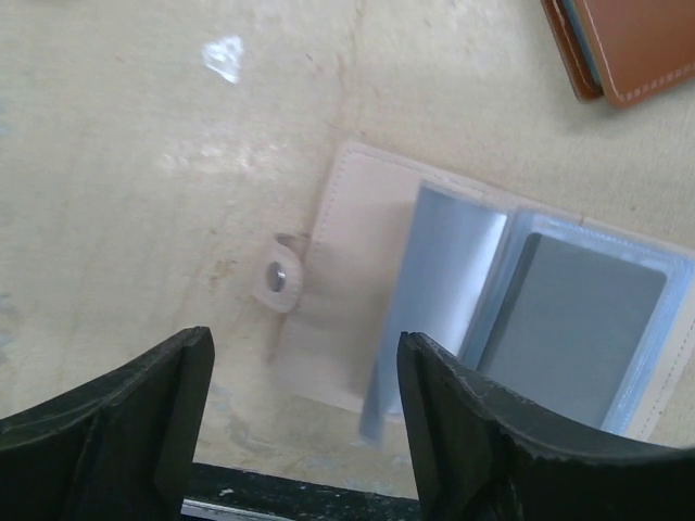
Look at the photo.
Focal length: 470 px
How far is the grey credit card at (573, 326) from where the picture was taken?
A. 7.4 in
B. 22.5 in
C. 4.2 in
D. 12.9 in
A
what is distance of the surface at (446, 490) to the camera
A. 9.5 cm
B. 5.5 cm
A
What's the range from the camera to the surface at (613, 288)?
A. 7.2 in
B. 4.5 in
A
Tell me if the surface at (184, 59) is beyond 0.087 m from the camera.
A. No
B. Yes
B
